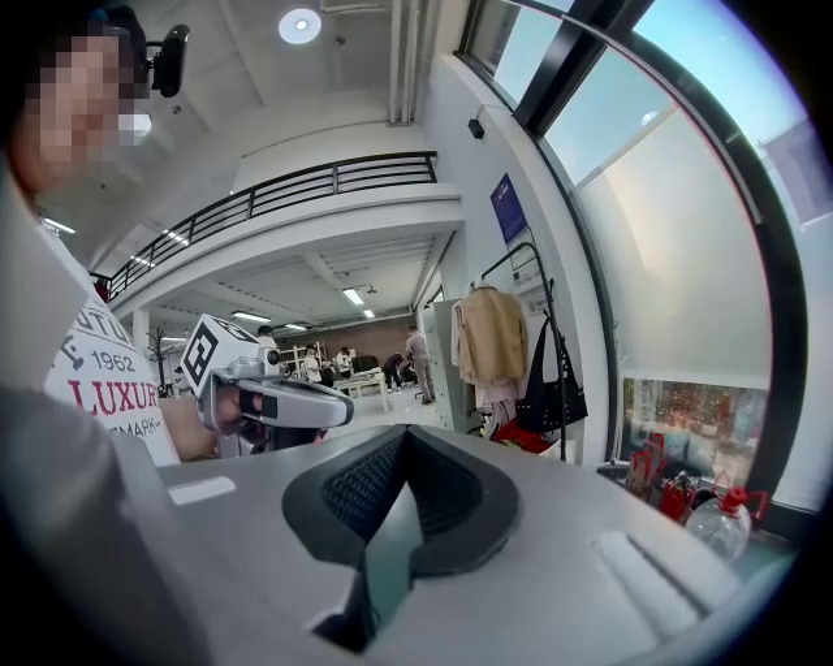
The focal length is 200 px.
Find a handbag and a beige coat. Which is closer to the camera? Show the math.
Handbag: pixel (539, 407), depth ≈ 88.7 cm
Beige coat: pixel (492, 332), depth ≈ 145.3 cm
Comparison: 88.7 < 145.3
Closer: handbag
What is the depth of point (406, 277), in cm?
457.6
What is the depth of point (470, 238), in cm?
204.3
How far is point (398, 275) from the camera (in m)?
4.31
